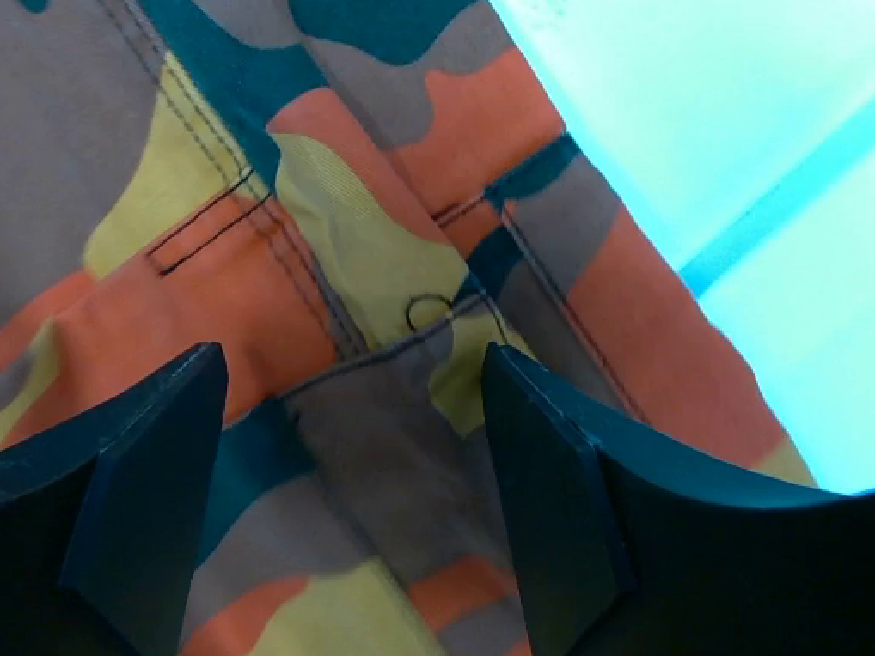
Quick sanity check: is the trousers at x=66, y=112 closer than 20 centimeters to the end effector tips? Write 1 for yes and 0 for no.
=> 1
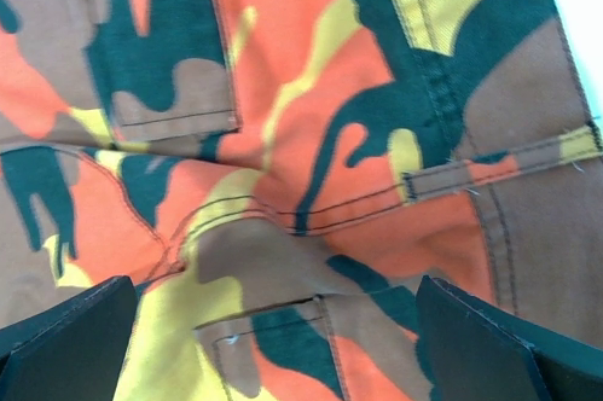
Quick sanity check: is the trousers at x=289, y=115 closer than 4 centimeters to the end effector tips? Write 1 for yes and 0 for no.
=> 0
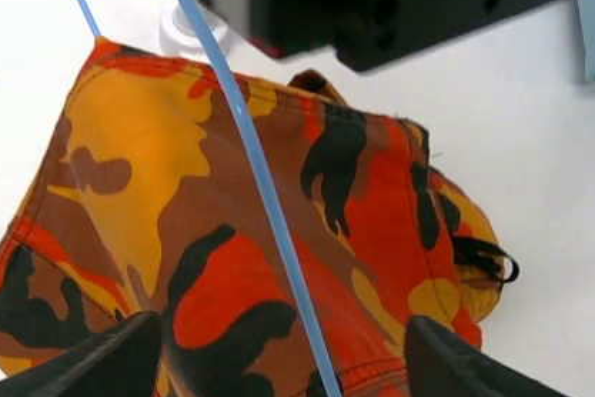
Quick sanity check: is the trousers at x=140, y=167 closer than 30 centimeters to the end effector tips? Write 1 for yes and 0 for no.
=> 1
